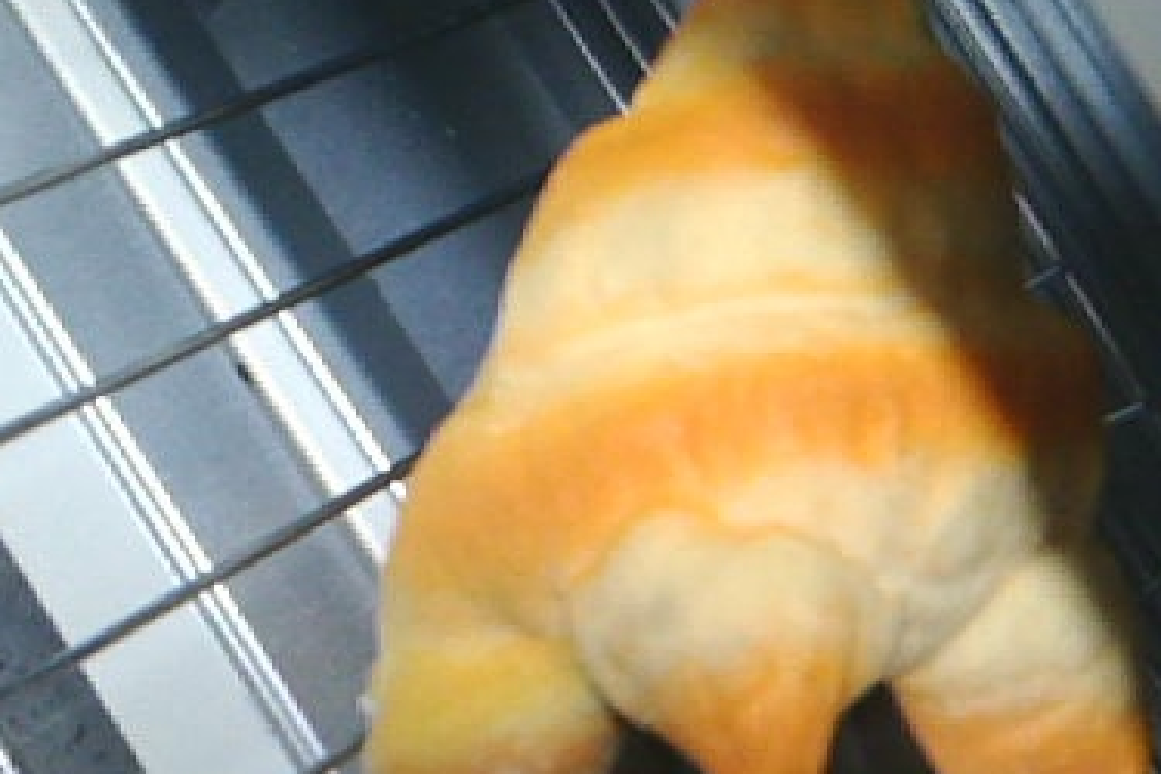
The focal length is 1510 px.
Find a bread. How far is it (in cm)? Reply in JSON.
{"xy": [763, 465], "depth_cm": 11.3}
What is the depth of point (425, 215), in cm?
22.8
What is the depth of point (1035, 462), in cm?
12.6
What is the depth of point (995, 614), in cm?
12.6
